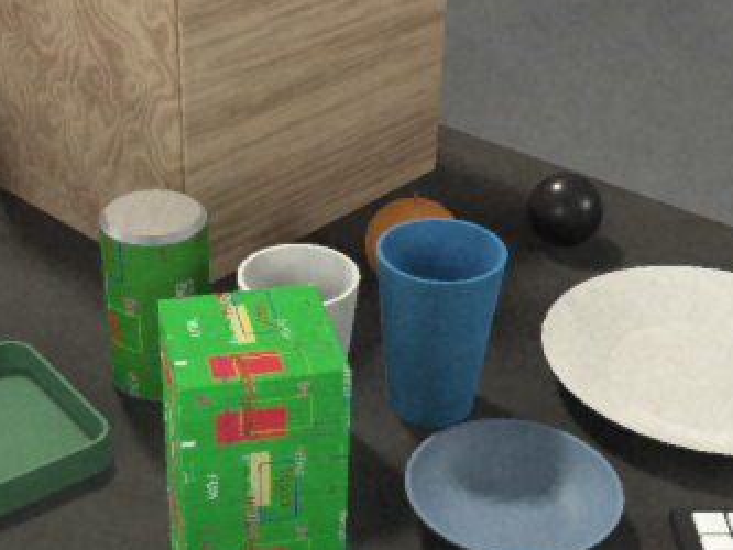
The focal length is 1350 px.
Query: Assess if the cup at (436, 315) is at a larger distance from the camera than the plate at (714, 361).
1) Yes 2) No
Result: 2
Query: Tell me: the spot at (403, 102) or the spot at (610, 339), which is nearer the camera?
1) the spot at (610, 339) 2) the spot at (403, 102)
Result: 1
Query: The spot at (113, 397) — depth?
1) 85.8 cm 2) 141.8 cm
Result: 1
